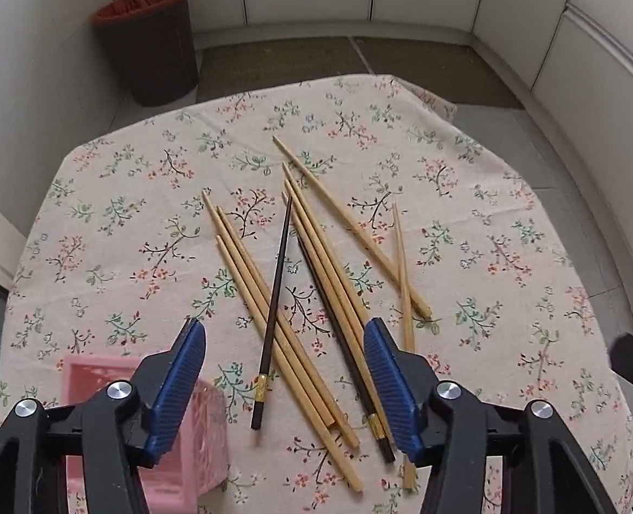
Operator: From the camera, how far is the pink slotted holder located at (205, 437)? Round it. Spell it out.
Robot: Sixteen centimetres
Operator: From the camera, how far is the point at (237, 364)? Round it. Spell it out.
Robot: Twenty-four centimetres
Operator: From the camera, how far is the floral tablecloth located at (123, 225)? Round it. Spell it out.
Robot: Thirty centimetres
Operator: From the camera, how far is the point at (368, 303)? Round it. Spell it out.
Robot: Twenty-seven centimetres
Operator: From the camera, how far is the point at (360, 4)? Round it. Spell it out.
Robot: Eighty-five centimetres
Operator: From the camera, how far is the point at (436, 147)? Round it. Spell it out.
Robot: Thirty-six centimetres
Operator: depth from camera for the point at (238, 163)
Round it. Spell it out.
Robot: Thirty-three centimetres
Operator: How far from the camera would you say the point at (453, 209) is? Round it. Spell it out.
Robot: Thirty-two centimetres
